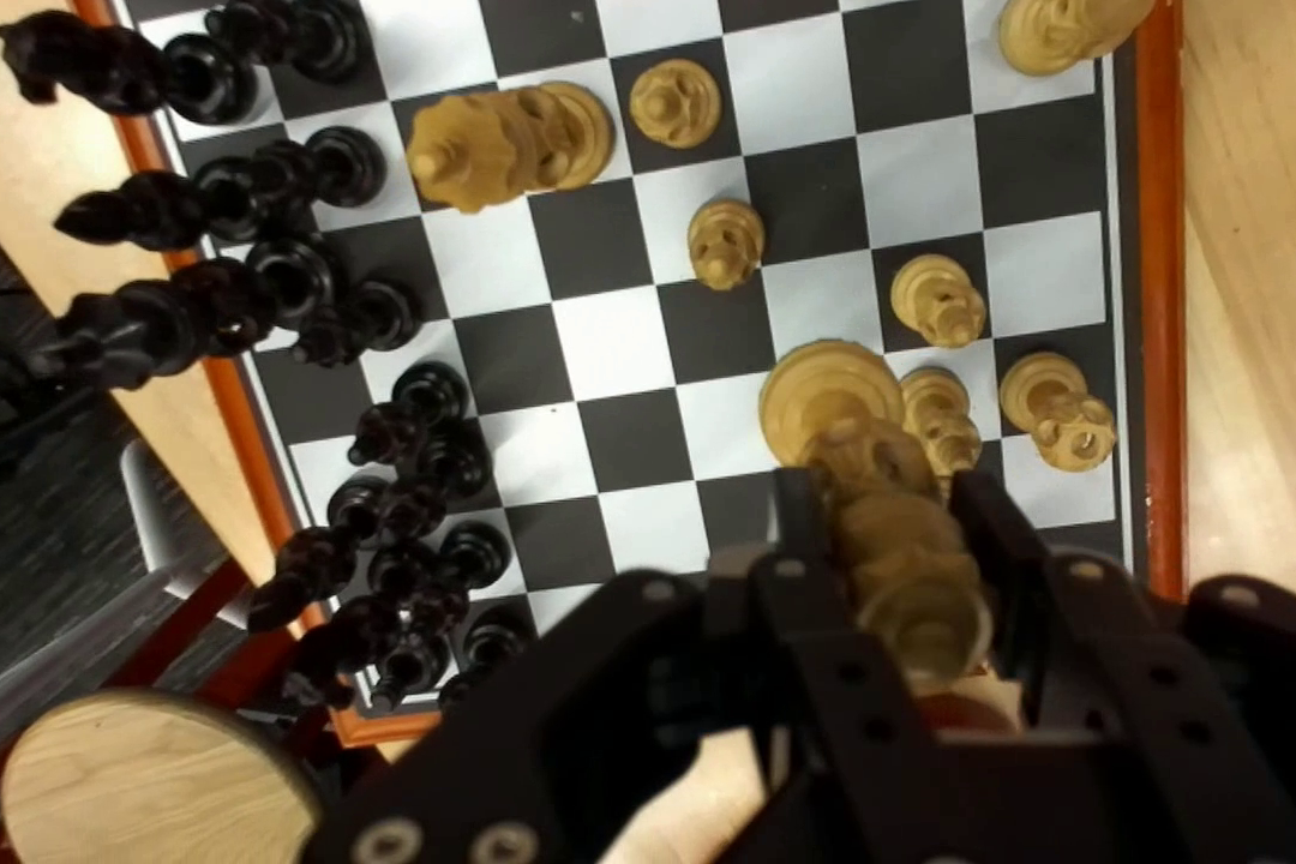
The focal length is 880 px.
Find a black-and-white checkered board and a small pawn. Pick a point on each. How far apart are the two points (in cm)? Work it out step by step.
Black-and-white checkered board: pixel (901, 151), depth ≈ 30.2 cm
Small pawn: pixel (934, 295), depth ≈ 27.2 cm
Offset in the image plane ≈ 5.4 cm
Depth offset = 30.2 - 27.2 = 3.0 cm
Distance = √(offset in the image plane² + depth offset²) = √(5.4² + 3.0²) = 6.2 cm
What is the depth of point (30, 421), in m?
1.47
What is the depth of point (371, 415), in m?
0.30
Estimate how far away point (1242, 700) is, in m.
0.12
